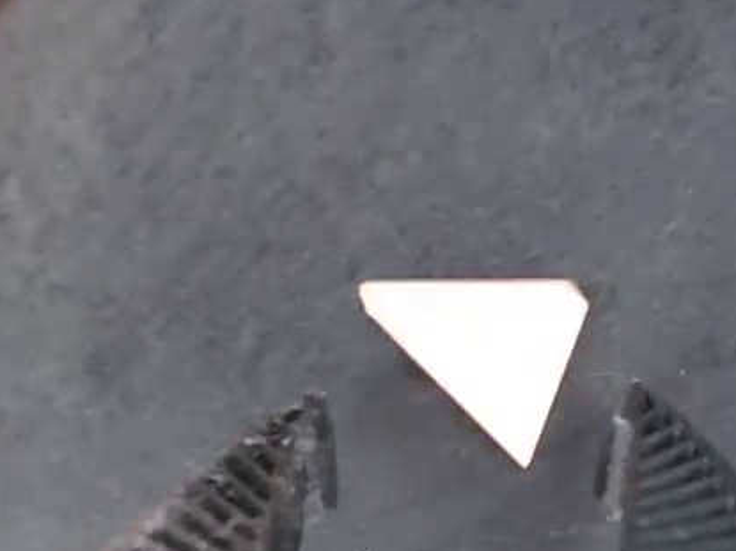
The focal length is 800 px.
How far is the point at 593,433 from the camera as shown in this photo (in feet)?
0.47

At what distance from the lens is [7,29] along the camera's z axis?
11.3cm

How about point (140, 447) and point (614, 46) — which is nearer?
point (614, 46)

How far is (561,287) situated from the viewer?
0.13 metres

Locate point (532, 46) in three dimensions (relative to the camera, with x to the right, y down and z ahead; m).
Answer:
(0.024, -0.033, 0.116)

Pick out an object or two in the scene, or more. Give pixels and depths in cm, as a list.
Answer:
- pale triangle [486, 339]: 13.4 cm

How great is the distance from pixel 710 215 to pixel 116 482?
110 mm

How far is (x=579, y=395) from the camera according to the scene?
0.14 meters

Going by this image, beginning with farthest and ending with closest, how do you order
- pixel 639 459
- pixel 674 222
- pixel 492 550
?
pixel 492 550 → pixel 674 222 → pixel 639 459

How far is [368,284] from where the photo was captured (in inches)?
5.11

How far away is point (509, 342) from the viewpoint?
0.14 metres

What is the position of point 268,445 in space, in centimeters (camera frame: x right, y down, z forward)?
(-1.4, 2.4, 11.1)

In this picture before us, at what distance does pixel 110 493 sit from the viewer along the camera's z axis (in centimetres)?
14.4

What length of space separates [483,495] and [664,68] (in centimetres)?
8.0

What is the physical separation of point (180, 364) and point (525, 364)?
0.191ft

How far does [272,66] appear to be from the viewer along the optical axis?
0.12 meters

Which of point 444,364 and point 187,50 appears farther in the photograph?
point 444,364
